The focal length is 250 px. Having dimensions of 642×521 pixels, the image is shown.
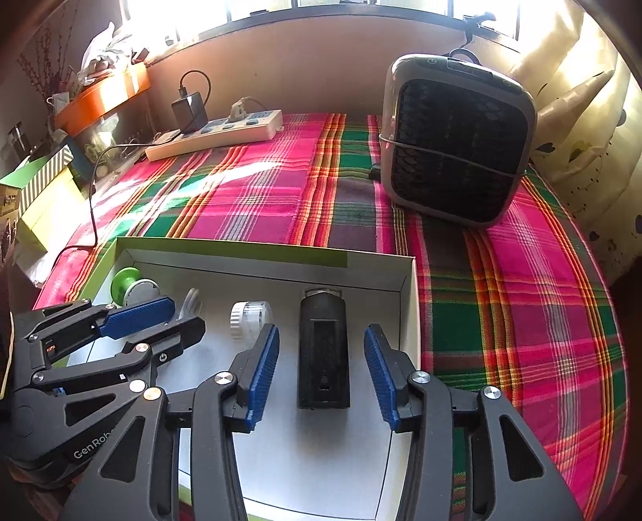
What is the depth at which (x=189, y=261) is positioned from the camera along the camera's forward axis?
6.70 inches

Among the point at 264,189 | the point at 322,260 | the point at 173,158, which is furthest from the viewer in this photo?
the point at 173,158

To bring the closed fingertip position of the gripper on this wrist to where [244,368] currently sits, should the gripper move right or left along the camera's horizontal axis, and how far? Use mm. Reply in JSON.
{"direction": "left", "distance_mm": 29}

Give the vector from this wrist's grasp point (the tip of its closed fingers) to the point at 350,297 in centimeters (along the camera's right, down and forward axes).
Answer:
(1.9, -1.9, 2.3)

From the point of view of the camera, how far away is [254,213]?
214 mm

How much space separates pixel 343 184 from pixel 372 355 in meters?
0.177

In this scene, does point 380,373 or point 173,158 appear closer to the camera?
point 380,373

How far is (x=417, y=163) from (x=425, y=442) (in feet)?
0.558

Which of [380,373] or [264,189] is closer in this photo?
[380,373]

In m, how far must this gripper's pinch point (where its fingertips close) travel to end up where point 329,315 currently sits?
0.014

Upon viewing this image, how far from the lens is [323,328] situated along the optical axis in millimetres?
121

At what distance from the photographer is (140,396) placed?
0.060 metres

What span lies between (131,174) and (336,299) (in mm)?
455

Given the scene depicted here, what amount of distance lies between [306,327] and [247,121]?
0.334m

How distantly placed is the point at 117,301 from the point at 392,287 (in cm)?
20.0

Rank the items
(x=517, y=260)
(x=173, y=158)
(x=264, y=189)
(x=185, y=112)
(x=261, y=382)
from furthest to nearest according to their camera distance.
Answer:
(x=173, y=158), (x=185, y=112), (x=264, y=189), (x=517, y=260), (x=261, y=382)

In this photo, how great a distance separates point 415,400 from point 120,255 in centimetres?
24.2

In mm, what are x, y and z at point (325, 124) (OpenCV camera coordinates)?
(9, -227, 339)

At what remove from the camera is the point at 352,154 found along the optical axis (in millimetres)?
270

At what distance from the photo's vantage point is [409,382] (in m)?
0.075

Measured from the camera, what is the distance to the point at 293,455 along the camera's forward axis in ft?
0.332

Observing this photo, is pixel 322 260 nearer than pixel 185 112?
Yes

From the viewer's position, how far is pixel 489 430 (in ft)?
0.156

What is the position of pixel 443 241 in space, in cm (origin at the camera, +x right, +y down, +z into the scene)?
(9.9, -2.2, 17.9)

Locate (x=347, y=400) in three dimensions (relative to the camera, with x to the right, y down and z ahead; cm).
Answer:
(1.3, 6.2, 10.4)

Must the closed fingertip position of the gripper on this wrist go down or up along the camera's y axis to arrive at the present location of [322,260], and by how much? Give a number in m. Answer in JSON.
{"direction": "up", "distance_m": 0.041}

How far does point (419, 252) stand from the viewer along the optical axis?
0.573 ft
